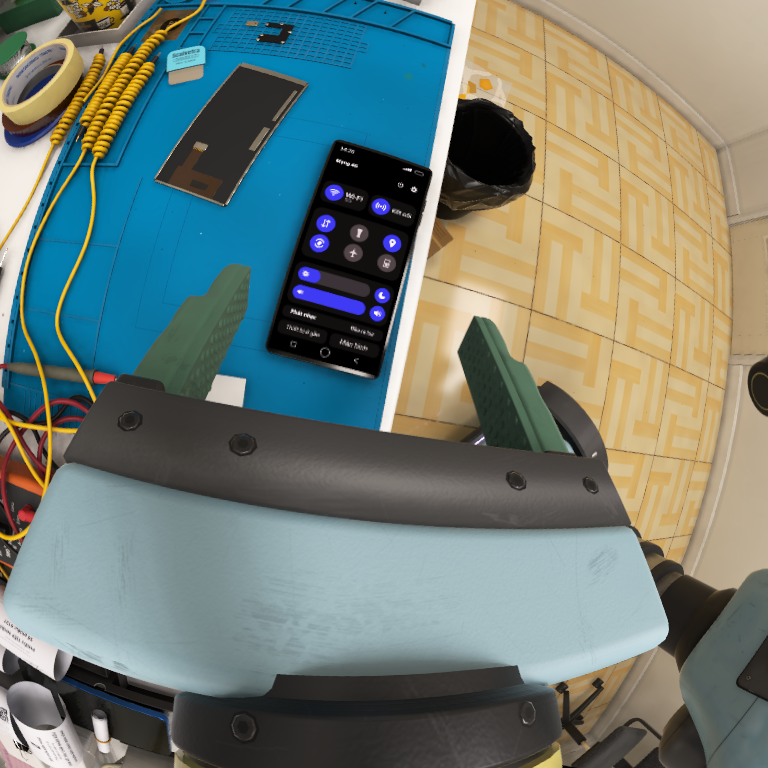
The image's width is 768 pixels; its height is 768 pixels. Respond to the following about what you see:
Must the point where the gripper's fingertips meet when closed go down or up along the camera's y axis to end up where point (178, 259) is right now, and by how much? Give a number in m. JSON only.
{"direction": "up", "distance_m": 0.056}

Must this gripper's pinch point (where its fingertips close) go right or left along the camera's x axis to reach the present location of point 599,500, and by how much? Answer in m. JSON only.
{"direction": "right", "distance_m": 0.056}

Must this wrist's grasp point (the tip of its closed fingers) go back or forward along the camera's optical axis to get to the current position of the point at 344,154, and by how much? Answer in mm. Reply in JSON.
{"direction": "forward", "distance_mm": 86}

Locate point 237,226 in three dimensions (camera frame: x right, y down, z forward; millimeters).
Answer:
(-101, -108, 231)

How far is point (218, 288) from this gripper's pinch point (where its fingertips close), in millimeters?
57

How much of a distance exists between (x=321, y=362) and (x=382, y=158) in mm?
154

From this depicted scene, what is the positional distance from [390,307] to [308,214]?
0.278 ft

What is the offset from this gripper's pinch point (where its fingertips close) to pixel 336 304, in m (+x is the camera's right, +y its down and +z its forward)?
(-0.022, -0.022, 0.091)

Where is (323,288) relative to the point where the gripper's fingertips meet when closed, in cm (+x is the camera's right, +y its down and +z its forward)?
(-3.0, -3.2, 8.9)

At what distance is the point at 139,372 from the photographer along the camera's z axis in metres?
0.078

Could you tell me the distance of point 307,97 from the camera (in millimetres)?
234

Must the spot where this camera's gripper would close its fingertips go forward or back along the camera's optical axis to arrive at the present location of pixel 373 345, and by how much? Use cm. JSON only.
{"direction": "forward", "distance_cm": 9.7}

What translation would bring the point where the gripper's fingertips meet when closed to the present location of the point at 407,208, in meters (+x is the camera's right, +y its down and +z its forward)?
(0.026, -0.094, 0.097)

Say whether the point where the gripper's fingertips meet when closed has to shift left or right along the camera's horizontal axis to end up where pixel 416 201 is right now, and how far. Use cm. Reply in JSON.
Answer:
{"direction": "right", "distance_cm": 3.2}

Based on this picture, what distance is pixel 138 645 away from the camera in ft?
0.098

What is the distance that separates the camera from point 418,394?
1055 millimetres

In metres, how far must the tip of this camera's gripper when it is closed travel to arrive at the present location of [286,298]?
0.103

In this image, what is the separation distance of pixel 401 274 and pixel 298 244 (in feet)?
0.236

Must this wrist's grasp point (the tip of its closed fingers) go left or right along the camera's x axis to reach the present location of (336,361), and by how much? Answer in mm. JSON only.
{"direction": "left", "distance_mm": 21}

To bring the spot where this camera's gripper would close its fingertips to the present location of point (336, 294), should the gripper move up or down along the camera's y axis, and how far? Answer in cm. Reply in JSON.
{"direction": "up", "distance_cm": 2.8}
